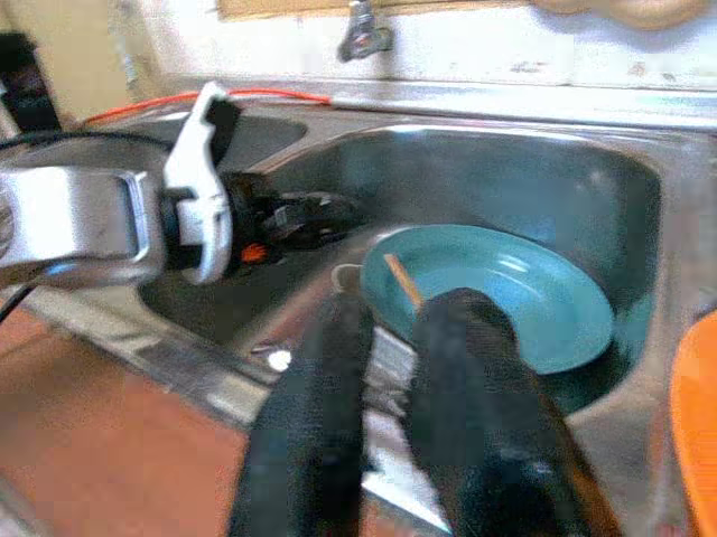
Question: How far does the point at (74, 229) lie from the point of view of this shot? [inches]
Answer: Roughly 8.3 in from the viewpoint.

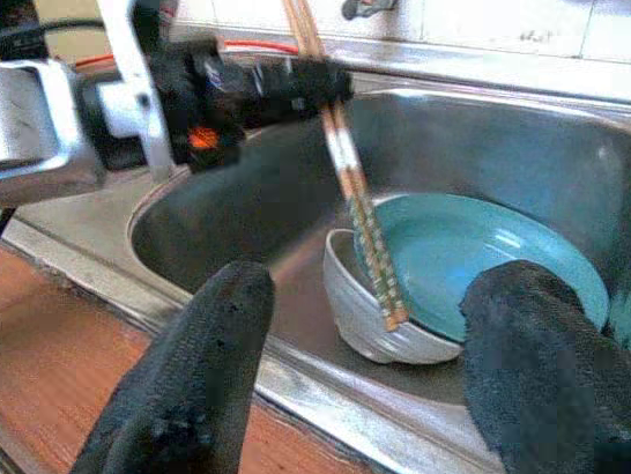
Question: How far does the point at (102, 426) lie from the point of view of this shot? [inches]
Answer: Roughly 2.5 in from the viewpoint.

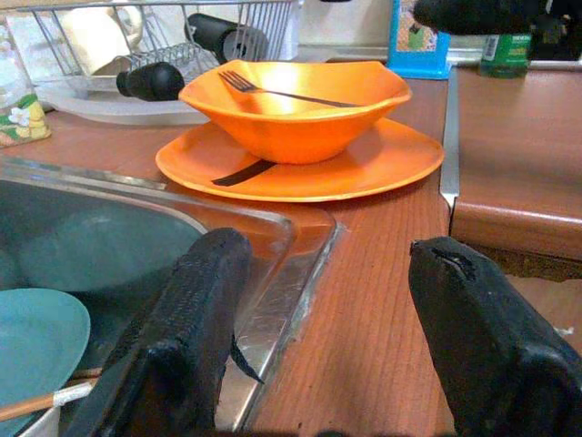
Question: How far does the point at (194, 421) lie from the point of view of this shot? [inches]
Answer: Roughly 2.6 in from the viewpoint.

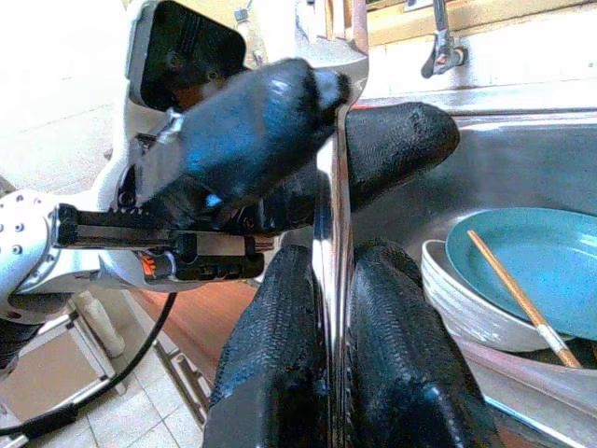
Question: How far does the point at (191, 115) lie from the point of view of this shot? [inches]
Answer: Roughly 3.4 in from the viewpoint.

